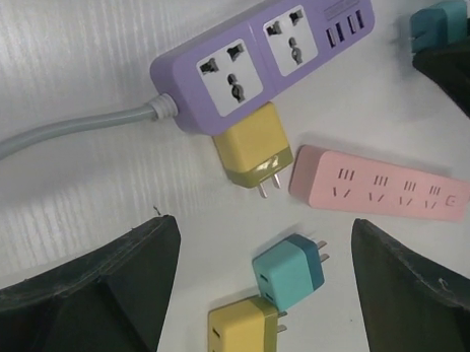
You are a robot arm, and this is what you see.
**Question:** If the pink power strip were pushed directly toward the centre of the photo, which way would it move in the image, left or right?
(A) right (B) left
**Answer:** B

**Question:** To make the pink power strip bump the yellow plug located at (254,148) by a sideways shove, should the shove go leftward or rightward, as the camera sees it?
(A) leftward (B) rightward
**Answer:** A

